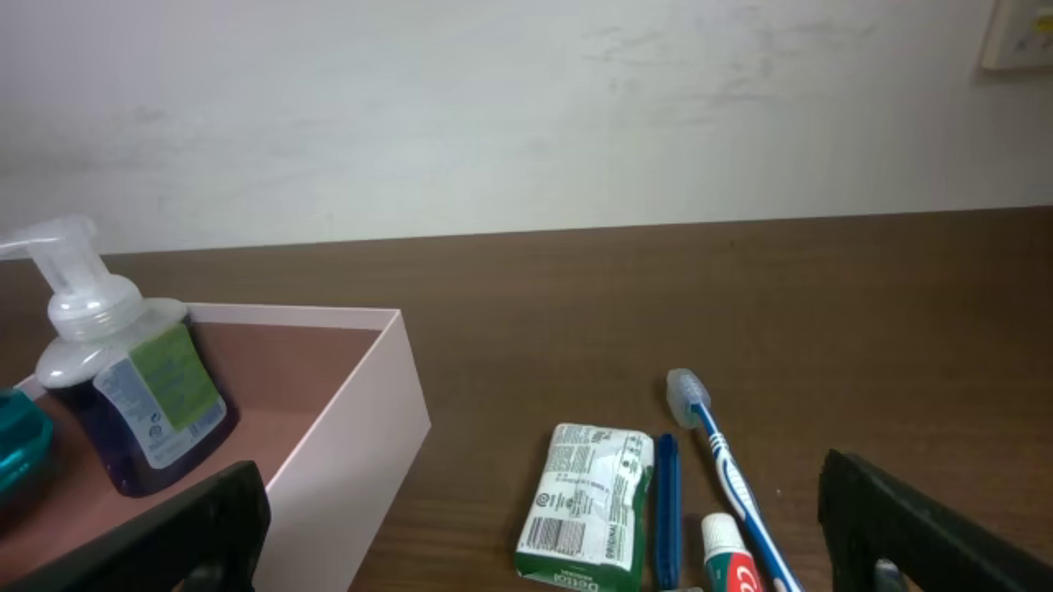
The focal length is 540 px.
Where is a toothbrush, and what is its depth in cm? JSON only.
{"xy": [685, 395], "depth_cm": 32.7}
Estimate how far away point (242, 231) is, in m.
0.684
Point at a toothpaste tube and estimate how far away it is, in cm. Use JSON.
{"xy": [729, 559], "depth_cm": 22.9}
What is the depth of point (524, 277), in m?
0.534
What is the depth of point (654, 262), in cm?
53.2
